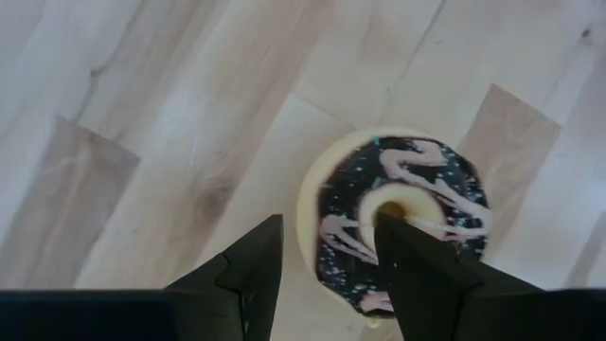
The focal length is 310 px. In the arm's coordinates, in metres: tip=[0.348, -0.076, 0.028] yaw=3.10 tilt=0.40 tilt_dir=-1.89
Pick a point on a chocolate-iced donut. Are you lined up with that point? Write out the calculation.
Chocolate-iced donut: at (390, 170)
Going straight down, the gripper lands at: (328, 224)
Offset right in the picture ≈ 0.024 m
Offset up in the picture ≈ 0.020 m
Picture right, in the arm's axes = (cos(yaw), sin(yaw)) = (cos(3.10), sin(3.10)) = (-0.999, 0.042)
Picture up, in the arm's axes = (-sin(yaw), cos(yaw)) = (-0.042, -0.999)
Move = offset right · picture right + offset up · picture up = 0.024 · (-0.999, 0.042) + 0.020 · (-0.042, -0.999) = (-0.025, -0.019) m
Goal = tip + move = (0.348, -0.076) + (-0.025, -0.019) = (0.323, -0.095) m
Distance to move = √((-0.025)² + (-0.019)²) = 0.031 m
Lined up (within 0.02 m)? 0.031 ≥ 0.02, so no
